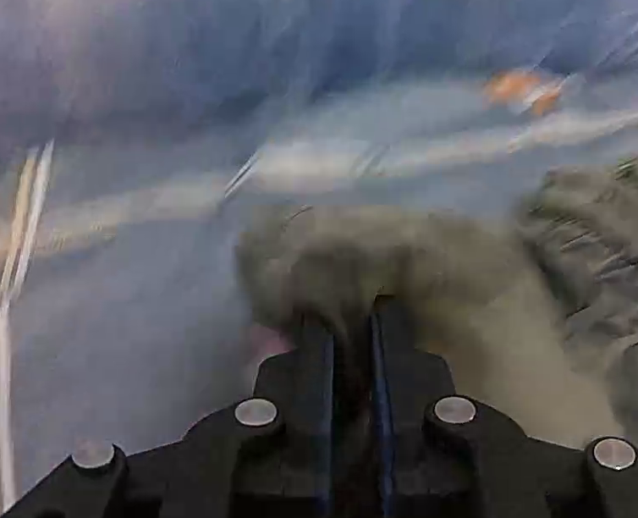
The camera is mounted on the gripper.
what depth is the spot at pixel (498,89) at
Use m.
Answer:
Roughly 0.371 meters from the viewpoint.
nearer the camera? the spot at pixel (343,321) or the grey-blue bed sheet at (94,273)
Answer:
The closer one is the spot at pixel (343,321).
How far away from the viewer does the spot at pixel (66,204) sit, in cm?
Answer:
Close to 29.9 centimeters.
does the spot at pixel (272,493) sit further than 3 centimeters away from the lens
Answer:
yes
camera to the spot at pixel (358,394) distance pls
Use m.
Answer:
I'd estimate 0.107 meters.
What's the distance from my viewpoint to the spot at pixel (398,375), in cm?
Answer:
The depth is 8.9 centimeters.
